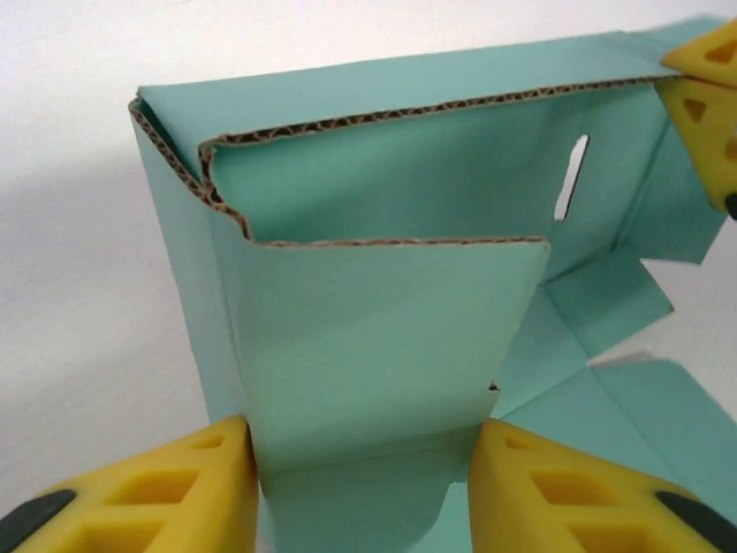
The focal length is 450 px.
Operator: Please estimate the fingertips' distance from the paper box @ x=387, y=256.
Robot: 5.1 centimeters
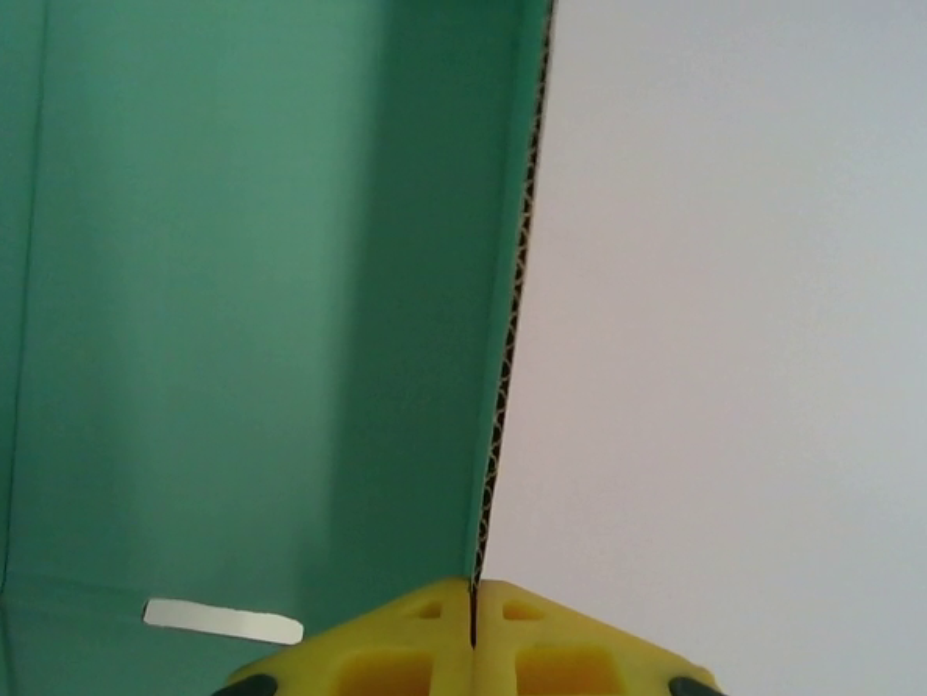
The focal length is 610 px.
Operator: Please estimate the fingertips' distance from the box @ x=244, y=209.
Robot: 9.8 centimeters
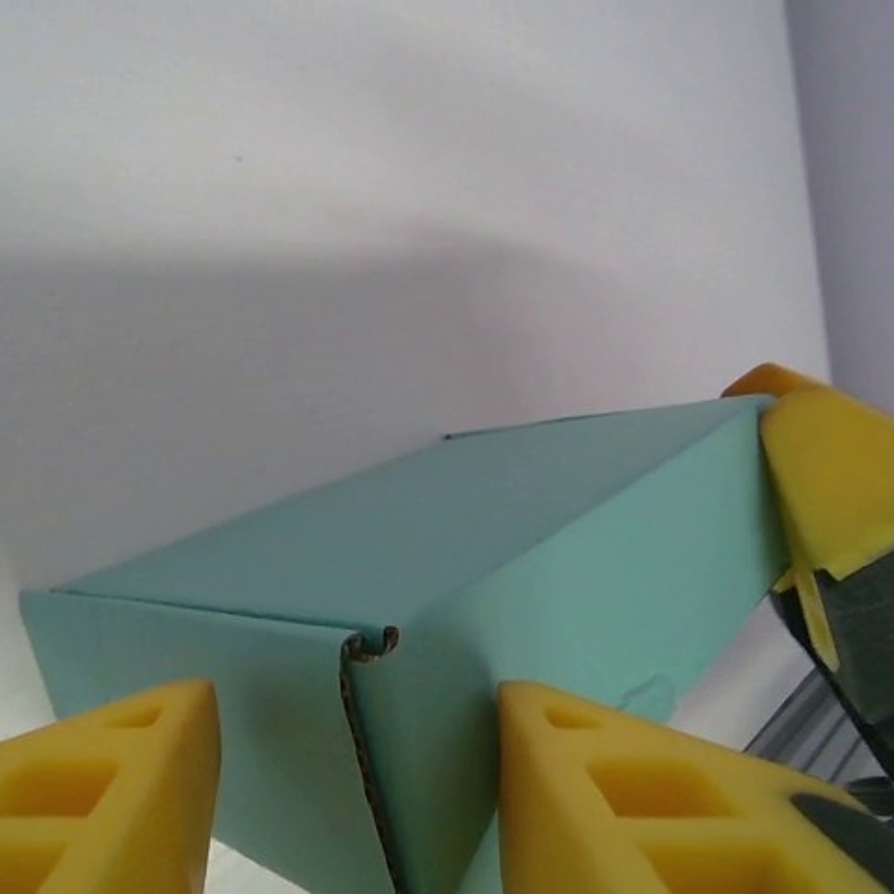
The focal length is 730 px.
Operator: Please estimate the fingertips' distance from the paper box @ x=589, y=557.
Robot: 4.3 centimeters
